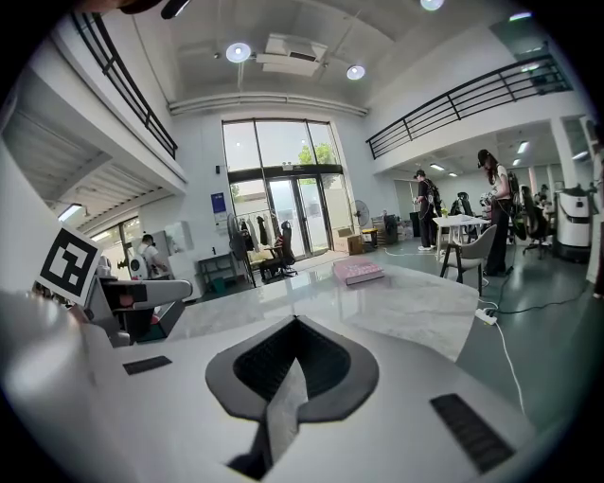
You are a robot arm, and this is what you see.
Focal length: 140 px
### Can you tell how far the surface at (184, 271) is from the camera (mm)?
It's 2254 millimetres away.

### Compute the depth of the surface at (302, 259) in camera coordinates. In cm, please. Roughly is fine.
The camera is 386 centimetres from the surface at (302, 259).

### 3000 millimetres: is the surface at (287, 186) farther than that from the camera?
yep

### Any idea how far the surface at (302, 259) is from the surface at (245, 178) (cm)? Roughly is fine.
approx 259 centimetres

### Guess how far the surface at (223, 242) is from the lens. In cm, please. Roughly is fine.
296 centimetres.

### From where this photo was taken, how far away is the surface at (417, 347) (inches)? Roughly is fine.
Roughly 8 inches.

